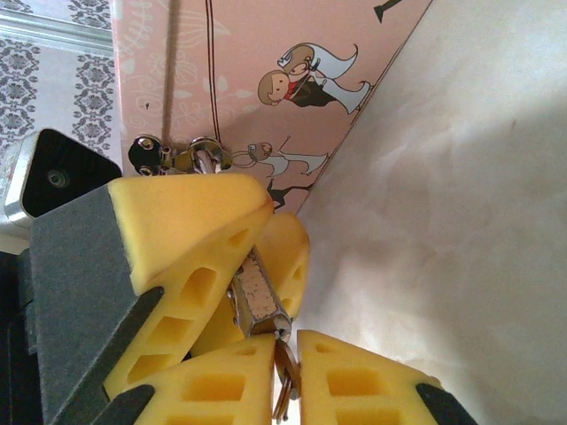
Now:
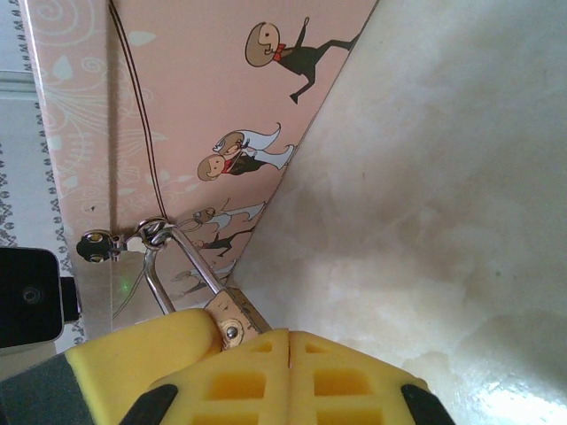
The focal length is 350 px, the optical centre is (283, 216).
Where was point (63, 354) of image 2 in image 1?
moved
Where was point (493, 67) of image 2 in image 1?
out of view
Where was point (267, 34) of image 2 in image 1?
out of view
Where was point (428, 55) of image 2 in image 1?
out of view
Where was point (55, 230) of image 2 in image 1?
hidden
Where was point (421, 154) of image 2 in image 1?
out of view
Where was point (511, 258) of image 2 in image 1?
out of view
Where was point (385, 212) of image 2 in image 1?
[544, 179]
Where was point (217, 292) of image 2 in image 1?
moved
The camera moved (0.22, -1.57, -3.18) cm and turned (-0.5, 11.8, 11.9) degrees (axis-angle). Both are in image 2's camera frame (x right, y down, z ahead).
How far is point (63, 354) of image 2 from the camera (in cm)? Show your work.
Same point in image 1: it moved, so can't triangulate
Depth ~ 9.5 cm
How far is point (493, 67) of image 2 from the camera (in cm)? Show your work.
Same point in image 1: out of view, so can't triangulate
Depth ~ 7.7 cm
